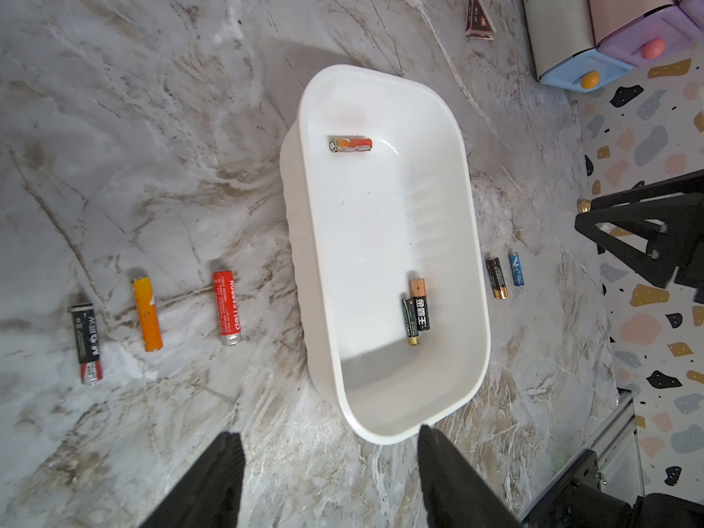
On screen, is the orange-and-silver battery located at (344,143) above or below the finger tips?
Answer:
above
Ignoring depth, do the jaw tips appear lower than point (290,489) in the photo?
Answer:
no
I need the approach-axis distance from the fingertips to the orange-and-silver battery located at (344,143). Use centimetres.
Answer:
about 23.5 cm
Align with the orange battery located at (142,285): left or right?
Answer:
left
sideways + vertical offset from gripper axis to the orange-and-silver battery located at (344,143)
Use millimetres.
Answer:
11 mm right / 58 mm up
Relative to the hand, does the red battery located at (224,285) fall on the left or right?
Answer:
left
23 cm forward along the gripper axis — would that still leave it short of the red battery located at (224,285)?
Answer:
no
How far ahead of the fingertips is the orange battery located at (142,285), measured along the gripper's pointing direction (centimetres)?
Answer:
about 10.4 cm
